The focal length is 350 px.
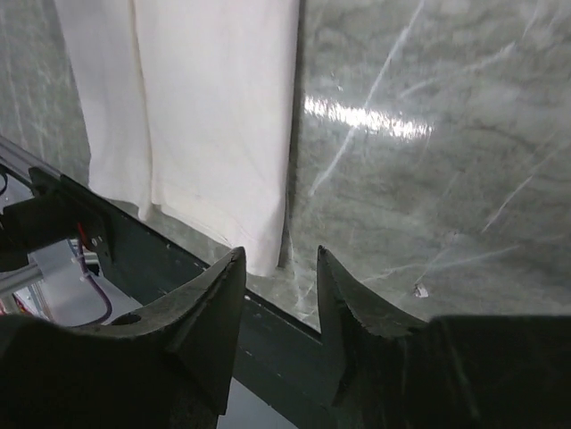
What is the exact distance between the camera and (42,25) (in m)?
0.333

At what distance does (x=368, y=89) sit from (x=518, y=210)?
84 millimetres

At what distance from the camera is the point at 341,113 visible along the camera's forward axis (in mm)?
177

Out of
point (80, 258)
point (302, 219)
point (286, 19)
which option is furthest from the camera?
point (80, 258)

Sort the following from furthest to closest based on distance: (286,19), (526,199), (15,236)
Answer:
(15,236), (286,19), (526,199)

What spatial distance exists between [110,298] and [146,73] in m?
0.357

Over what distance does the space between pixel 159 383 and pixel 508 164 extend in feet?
0.476

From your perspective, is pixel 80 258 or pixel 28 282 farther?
pixel 28 282

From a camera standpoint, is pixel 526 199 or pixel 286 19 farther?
pixel 286 19

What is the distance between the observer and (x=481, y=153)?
0.145 m

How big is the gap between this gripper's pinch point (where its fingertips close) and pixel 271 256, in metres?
0.089

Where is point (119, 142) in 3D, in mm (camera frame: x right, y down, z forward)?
(-162, -65, 325)

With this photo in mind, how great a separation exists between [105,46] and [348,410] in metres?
0.314

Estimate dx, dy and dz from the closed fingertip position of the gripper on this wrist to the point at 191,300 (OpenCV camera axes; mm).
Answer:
(-20, 4, -61)

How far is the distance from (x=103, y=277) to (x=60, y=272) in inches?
8.22

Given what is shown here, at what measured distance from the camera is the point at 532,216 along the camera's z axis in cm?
14.2

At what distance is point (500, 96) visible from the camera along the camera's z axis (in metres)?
0.133

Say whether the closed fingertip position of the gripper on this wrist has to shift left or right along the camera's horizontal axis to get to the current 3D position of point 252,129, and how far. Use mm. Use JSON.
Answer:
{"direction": "left", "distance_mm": 20}

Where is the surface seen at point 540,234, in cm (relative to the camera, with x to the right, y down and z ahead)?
(10.2, 0.9, 14.2)

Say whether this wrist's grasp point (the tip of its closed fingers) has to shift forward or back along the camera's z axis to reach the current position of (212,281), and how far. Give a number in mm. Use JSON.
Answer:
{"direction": "back", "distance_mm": 46}

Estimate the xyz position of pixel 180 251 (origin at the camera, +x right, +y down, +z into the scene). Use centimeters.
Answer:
(-10.5, 3.6, 32.9)

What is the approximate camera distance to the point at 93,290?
533 millimetres

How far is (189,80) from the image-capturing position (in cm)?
23.7

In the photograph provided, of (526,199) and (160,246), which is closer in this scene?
(526,199)

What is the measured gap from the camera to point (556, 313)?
15.0 cm

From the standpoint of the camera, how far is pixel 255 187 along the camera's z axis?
23.1cm

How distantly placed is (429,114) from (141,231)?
1.004 feet
